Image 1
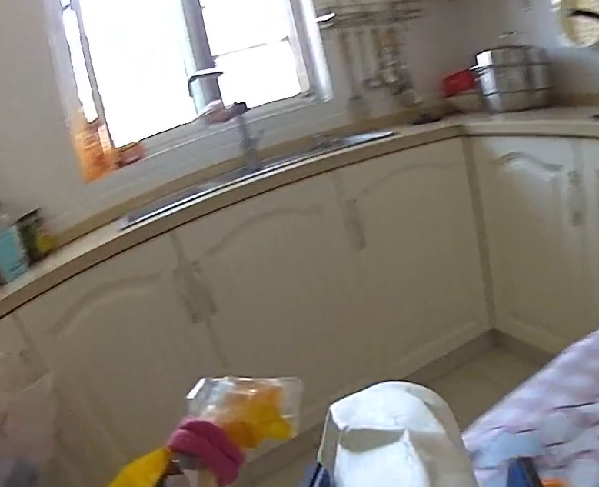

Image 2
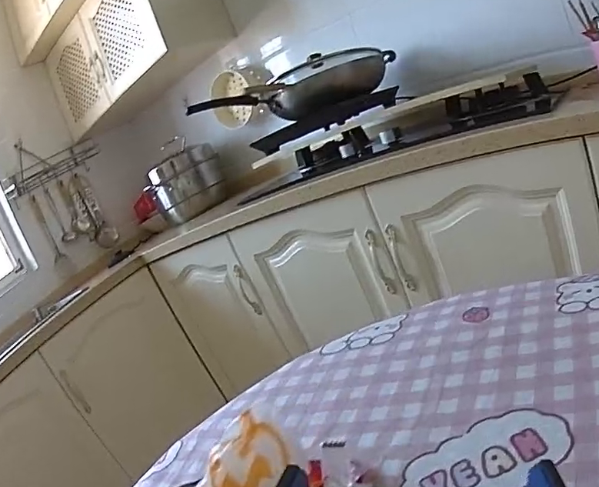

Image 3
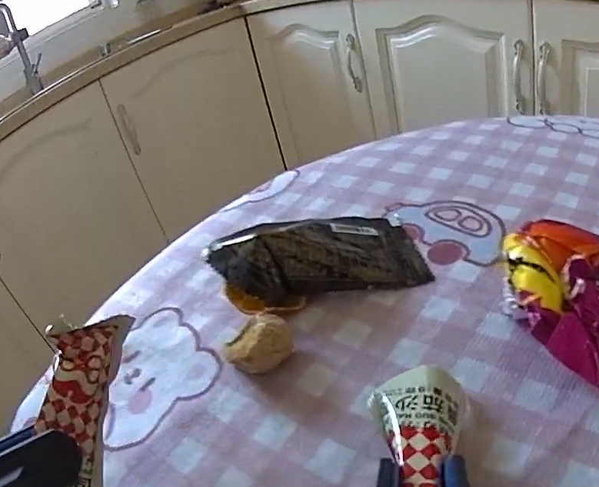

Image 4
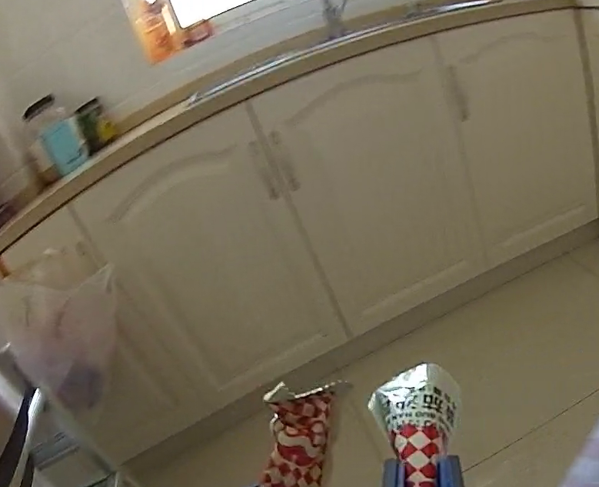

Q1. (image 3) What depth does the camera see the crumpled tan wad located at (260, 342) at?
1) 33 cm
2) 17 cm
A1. 2) 17 cm

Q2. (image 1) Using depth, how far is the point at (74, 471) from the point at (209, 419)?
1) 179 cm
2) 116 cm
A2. 2) 116 cm

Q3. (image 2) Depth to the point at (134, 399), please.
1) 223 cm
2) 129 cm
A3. 2) 129 cm

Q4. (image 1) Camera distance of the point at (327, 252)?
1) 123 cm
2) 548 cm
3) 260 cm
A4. 1) 123 cm

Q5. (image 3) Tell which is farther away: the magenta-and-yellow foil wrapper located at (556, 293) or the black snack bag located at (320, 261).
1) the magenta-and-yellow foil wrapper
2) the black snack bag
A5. 2) the black snack bag

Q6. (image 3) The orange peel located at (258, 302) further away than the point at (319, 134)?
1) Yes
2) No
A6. 2) No

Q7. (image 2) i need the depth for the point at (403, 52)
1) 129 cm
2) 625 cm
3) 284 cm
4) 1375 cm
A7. 1) 129 cm

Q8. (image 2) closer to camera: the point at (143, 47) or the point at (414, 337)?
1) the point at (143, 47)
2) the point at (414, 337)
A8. 2) the point at (414, 337)

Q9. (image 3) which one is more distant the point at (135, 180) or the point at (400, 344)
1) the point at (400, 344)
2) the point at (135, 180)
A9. 2) the point at (135, 180)

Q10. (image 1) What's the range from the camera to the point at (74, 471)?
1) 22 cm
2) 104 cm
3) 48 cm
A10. 2) 104 cm

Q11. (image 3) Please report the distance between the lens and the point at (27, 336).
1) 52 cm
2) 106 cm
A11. 2) 106 cm

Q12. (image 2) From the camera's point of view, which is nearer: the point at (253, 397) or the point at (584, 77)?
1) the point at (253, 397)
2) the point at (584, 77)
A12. 1) the point at (253, 397)

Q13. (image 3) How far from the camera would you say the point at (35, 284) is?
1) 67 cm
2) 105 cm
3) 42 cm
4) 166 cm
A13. 2) 105 cm

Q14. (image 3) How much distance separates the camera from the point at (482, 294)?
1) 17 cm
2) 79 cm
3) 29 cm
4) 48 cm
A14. 1) 17 cm

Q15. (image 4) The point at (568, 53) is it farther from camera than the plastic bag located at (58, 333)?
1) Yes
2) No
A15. 1) Yes

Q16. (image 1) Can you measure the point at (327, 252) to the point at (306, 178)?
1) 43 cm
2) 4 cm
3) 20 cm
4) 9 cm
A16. 3) 20 cm

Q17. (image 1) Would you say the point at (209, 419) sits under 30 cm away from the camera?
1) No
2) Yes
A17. 2) Yes

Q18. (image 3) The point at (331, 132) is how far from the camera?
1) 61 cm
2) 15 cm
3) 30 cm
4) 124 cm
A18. 4) 124 cm

